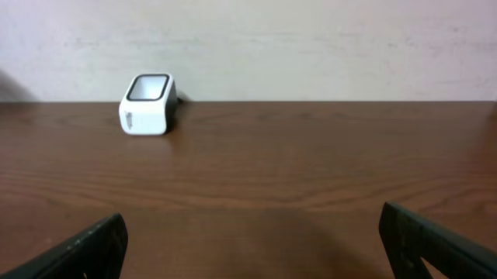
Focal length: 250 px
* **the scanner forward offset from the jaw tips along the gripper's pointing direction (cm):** 39
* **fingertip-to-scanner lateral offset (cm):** left 19
